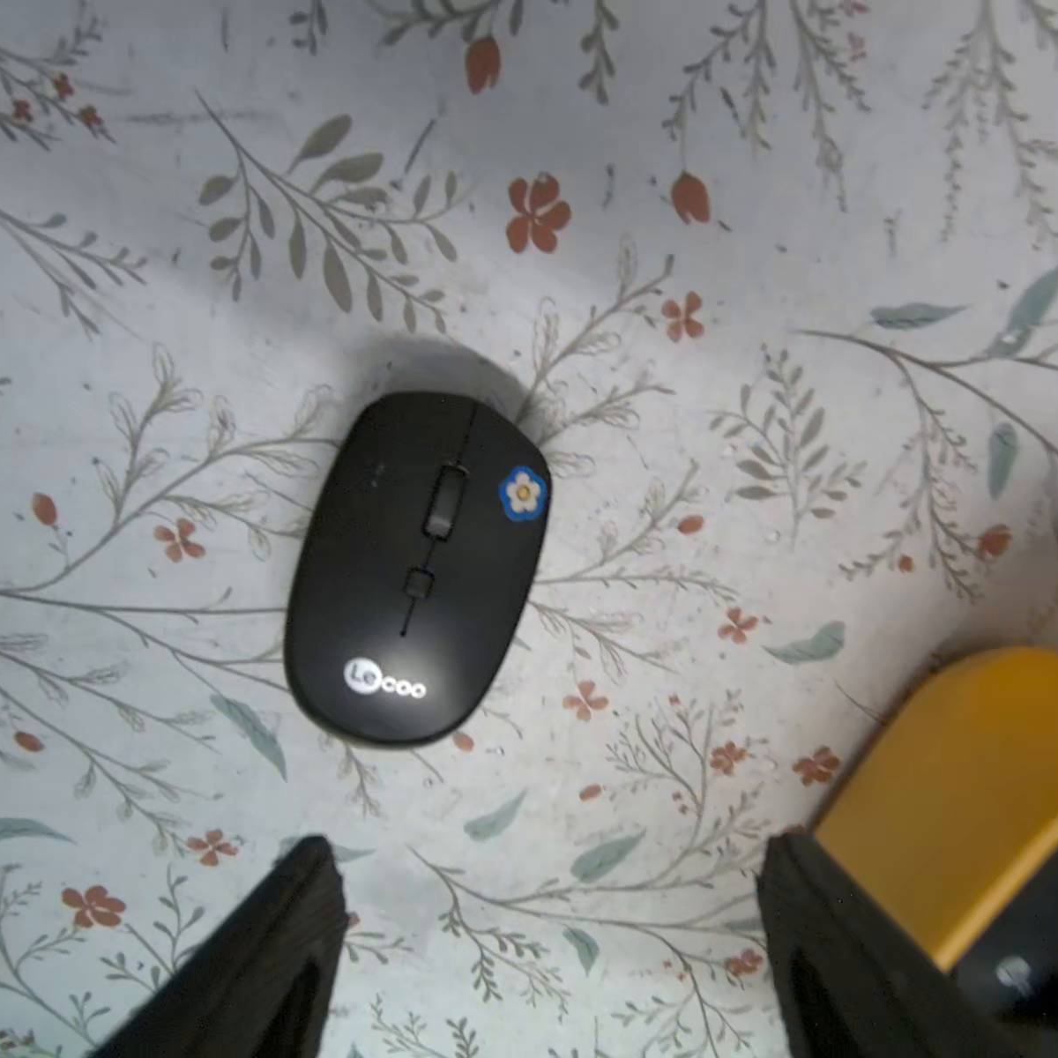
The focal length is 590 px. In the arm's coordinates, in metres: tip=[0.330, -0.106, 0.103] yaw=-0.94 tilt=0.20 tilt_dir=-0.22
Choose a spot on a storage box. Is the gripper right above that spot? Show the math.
Storage box: pixel (984, 732)
Where the gripper would land: (509, 649)
Offset right in the image: about 0.137 m
Offset up in the image: about -0.031 m
Image right, in the arm's axes = (cos(yaw), sin(yaw)) = (cos(-0.94), sin(-0.94)) = (0.590, -0.808)
Image up, in the arm's axes = (-sin(yaw), cos(yaw)) = (0.808, 0.590)
Move = offset right * image right + offset up * image up = 0.137 * (0.590, -0.808) + (-0.031) * (0.808, 0.590) = (0.056, -0.129) m
Goal = tip + move = (0.330, -0.106) + (0.056, -0.129) = (0.386, -0.235) m
Length of the move = sqrt(0.056^2 + (-0.129)^2) = 0.141 m
Lined up (within 0.02 m)? 0.141 >= 0.02, so no
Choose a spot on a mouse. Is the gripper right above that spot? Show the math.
Mouse: pixel (420, 573)
Where the gripper would land: (509, 649)
Offset right in the image: about -0.021 m
Offset up in the image: about 0.023 m
Image right, in the arm's axes = (cos(yaw), sin(yaw)) = (cos(-0.94), sin(-0.94)) = (0.590, -0.808)
Image up, in the arm's axes = (-sin(yaw), cos(yaw)) = (0.808, 0.590)
Move = offset right * image right + offset up * image up = -0.021 * (0.590, -0.808) + 0.023 * (0.808, 0.590) = (0.006, 0.031) m
Goal = tip + move = (0.330, -0.106) + (0.006, 0.031) = (0.336, -0.075) m
Length of the move = sqrt(0.006^2 + 0.031^2) = 0.032 m
Lined up (within 0.02 m)? 0.032 >= 0.02, so no
